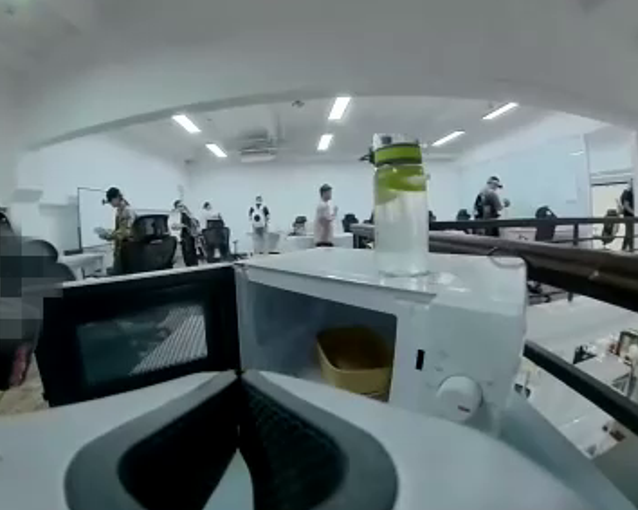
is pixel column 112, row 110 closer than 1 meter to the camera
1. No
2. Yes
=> 1
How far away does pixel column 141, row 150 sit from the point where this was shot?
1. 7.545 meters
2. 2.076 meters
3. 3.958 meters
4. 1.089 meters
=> 3
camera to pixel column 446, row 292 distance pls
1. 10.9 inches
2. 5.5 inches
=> 1
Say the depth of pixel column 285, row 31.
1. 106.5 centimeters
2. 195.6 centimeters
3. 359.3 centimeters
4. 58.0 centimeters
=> 2
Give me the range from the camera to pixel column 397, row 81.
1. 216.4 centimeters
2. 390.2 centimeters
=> 1
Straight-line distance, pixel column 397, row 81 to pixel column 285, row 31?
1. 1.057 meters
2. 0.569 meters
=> 1
